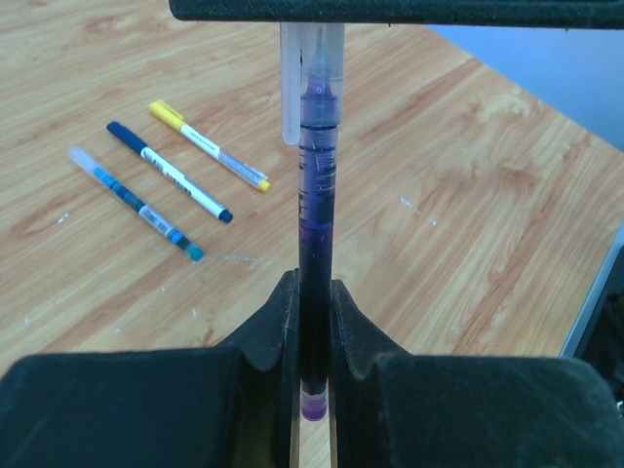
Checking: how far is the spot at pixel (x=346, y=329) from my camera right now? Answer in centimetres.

About 9.3 centimetres from the camera.

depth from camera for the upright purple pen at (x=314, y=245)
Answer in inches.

It's about 4.0 inches away.

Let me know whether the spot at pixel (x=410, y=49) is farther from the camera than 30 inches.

no

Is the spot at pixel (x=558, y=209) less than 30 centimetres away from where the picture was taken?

no

